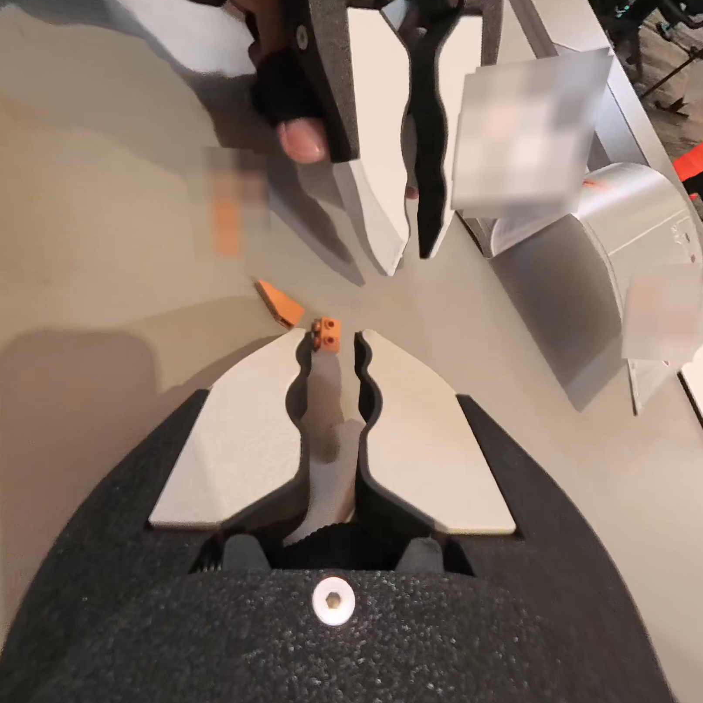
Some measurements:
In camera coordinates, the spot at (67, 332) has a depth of 12.4 centimeters.
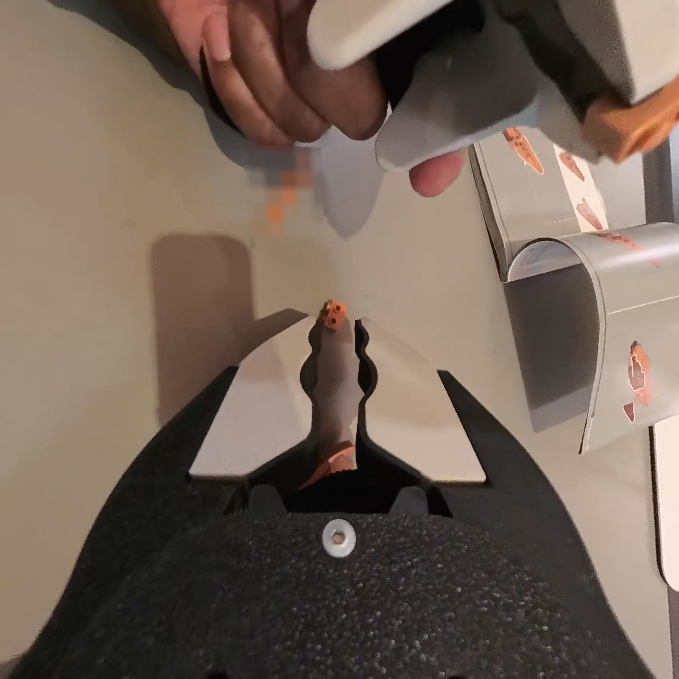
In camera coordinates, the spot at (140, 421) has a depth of 13.7 centimeters.
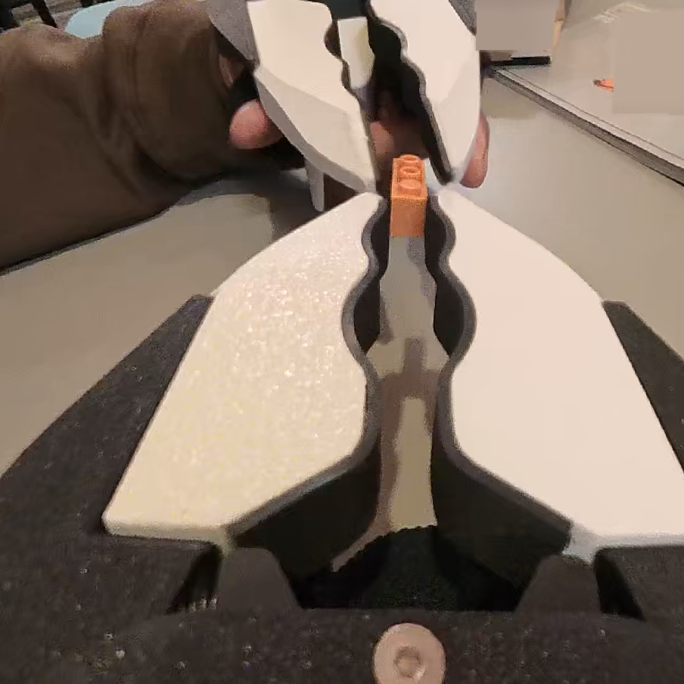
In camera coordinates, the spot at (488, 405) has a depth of 7.9 centimeters.
